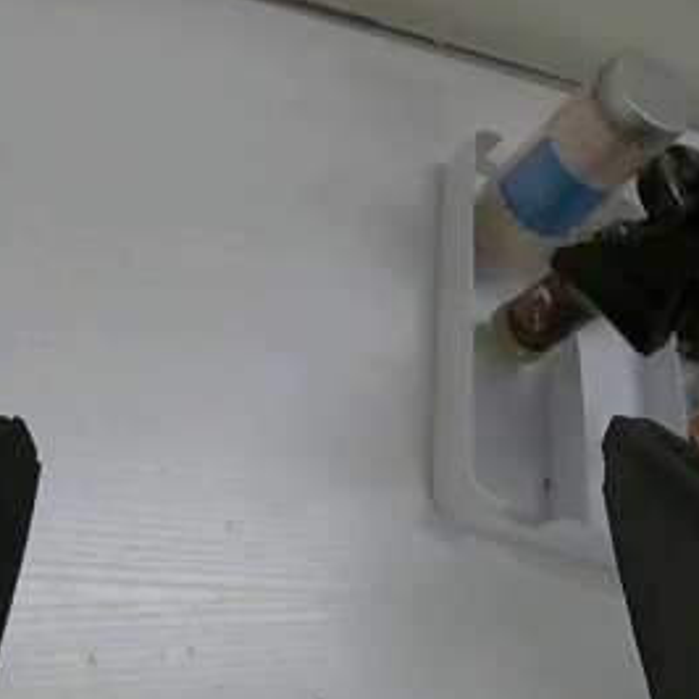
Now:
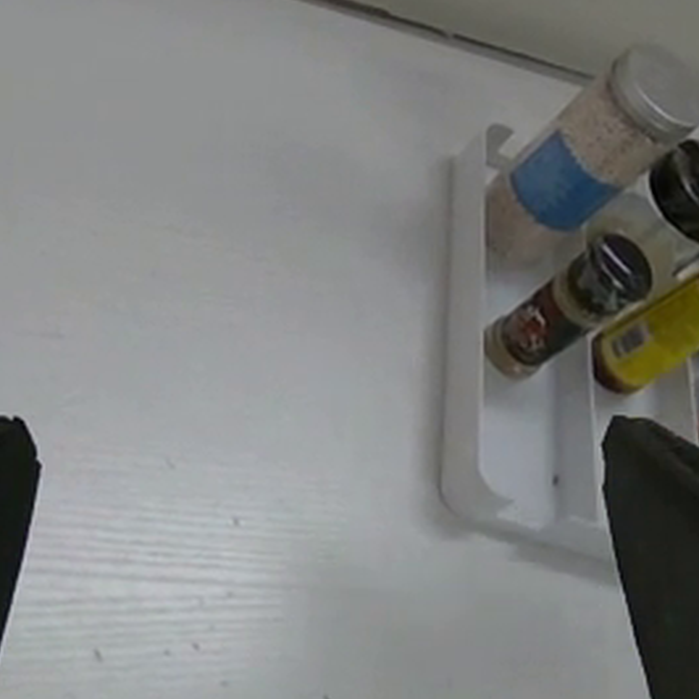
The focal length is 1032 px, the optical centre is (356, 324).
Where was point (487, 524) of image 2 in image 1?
[479, 527]
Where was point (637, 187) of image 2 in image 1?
[624, 192]
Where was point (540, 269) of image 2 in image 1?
[528, 274]
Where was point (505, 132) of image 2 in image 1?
[494, 139]
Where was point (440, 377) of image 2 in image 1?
[431, 382]
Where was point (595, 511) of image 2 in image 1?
[588, 512]
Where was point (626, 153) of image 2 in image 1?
[613, 159]
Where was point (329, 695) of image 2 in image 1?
[323, 698]
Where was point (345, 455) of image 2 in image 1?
[337, 460]
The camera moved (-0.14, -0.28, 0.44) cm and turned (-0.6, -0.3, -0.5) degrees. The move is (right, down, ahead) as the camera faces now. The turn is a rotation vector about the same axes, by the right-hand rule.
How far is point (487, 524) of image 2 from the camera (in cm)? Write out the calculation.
Match in image 1: (479, 527)
Lens distortion: small
Without the rotation = (479, 527) rotated by (0.6, 0.3, 0.5) degrees = (483, 517)
Disparity in y = 517 − 524 = -7 px, too small to triangulate
Depth by eye ≈ 55.1 cm
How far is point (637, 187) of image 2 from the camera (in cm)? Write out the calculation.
Match in image 1: (624, 192)
Lens distortion: small
Without the rotation = (624, 192) rotated by (0.6, 0.3, 0.5) degrees = (631, 183)
Disparity in x = 631 − 637 = -6 px, too small to triangulate
Depth by eye ≈ 62.2 cm
